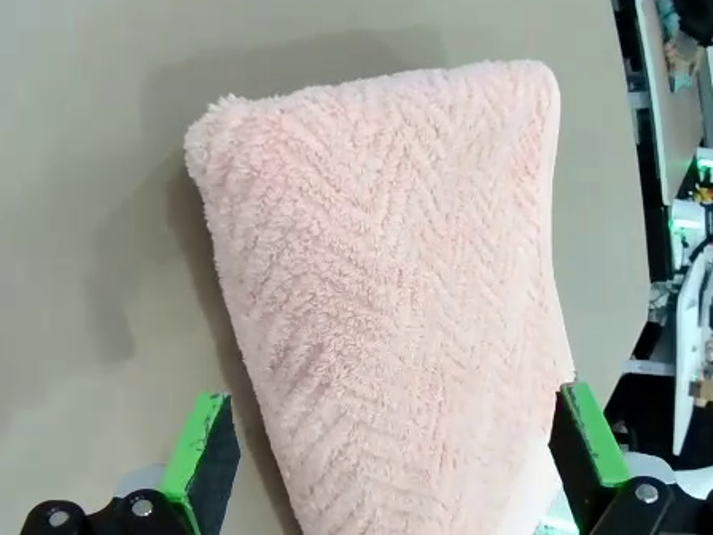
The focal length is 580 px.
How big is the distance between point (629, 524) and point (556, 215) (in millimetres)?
407

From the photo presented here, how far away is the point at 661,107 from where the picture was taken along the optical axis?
142.2 centimetres

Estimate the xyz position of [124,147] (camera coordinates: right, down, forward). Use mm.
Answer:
(-77, -39, 178)

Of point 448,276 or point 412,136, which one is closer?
point 412,136

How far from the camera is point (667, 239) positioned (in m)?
1.548

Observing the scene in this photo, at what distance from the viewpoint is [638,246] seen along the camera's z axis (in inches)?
27.77

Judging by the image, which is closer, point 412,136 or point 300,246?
point 300,246

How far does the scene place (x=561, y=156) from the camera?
47.6cm

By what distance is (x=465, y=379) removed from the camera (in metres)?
0.225

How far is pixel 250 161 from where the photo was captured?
15.7cm

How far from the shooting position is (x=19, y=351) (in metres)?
0.151

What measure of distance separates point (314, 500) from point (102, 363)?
0.287 feet

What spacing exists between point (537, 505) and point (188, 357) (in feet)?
0.695

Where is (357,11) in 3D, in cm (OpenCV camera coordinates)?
(-0.1, -12.6, 26.7)

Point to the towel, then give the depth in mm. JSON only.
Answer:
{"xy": [390, 312], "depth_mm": 188}

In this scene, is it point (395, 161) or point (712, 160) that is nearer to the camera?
point (395, 161)

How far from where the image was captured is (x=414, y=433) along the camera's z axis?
0.651ft

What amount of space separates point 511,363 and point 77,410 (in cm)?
18.8
